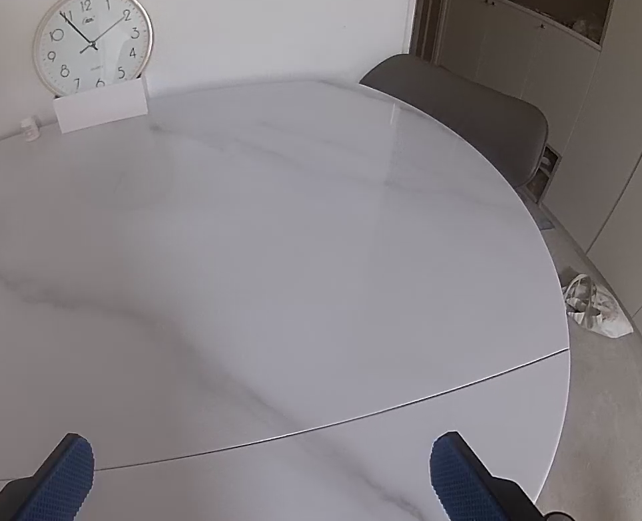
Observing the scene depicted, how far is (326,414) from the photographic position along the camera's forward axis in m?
0.358

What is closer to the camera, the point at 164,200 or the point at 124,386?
the point at 124,386

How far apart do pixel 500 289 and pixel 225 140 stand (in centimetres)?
48.8

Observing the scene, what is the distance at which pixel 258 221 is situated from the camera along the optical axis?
0.530 metres

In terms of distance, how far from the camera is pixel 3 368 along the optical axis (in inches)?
13.14

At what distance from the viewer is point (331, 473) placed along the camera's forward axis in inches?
12.57

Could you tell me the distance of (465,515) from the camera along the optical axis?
0.085 meters

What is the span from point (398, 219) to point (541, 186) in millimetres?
1771

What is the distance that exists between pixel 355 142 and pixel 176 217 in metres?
0.348

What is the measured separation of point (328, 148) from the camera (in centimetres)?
68.6

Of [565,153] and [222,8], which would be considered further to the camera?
[565,153]

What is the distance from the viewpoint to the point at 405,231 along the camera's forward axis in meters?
0.550

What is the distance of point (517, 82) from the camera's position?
1956 millimetres

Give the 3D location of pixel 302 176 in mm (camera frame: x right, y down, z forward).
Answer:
(-26, -126, 613)

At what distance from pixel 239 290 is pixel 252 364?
95mm

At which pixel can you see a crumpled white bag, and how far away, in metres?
(595,307), 1.422 metres

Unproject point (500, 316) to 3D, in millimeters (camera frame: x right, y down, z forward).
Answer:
(220, 61, 467)

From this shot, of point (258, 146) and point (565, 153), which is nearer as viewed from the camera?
point (258, 146)
